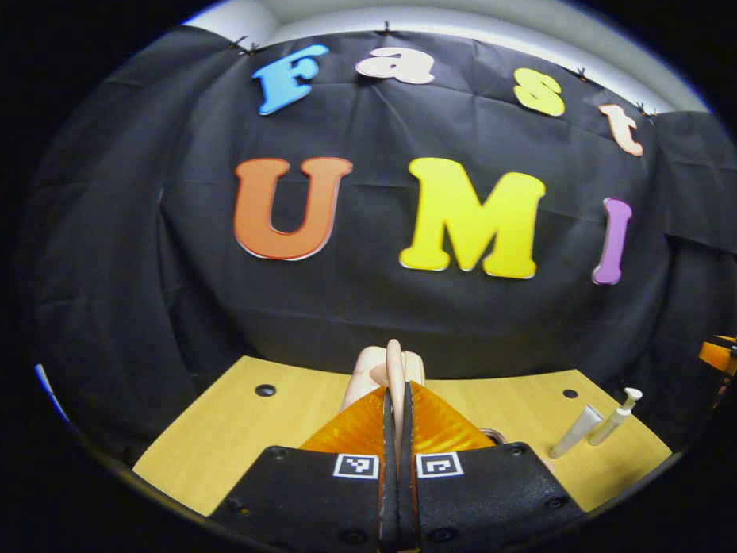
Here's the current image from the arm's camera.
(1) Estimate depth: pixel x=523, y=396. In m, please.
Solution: 0.479 m
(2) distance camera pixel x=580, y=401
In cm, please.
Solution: 39.9 cm
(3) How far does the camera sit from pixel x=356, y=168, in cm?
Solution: 52.6 cm
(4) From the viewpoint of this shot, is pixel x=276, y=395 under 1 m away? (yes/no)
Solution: yes
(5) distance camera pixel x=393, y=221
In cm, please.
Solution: 53.4 cm
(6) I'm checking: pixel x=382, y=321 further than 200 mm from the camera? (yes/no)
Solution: yes
